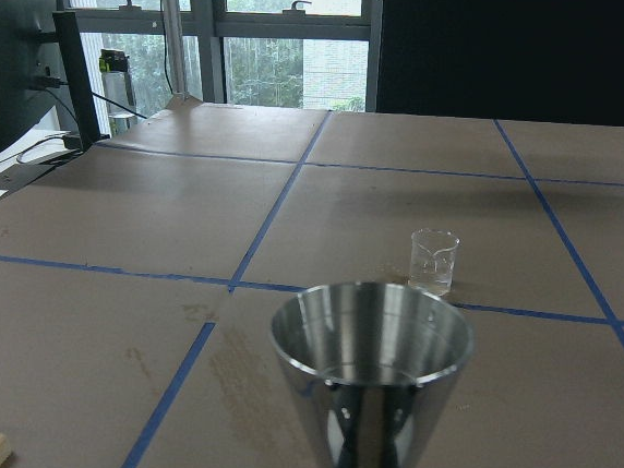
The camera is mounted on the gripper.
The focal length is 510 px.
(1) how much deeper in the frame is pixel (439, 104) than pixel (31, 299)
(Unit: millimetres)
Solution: 1269 mm
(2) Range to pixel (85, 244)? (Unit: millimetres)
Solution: 636 mm
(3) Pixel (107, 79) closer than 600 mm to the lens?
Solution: No
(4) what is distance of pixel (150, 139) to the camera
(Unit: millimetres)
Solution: 1027 mm
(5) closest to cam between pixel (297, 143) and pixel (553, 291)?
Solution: Pixel (553, 291)
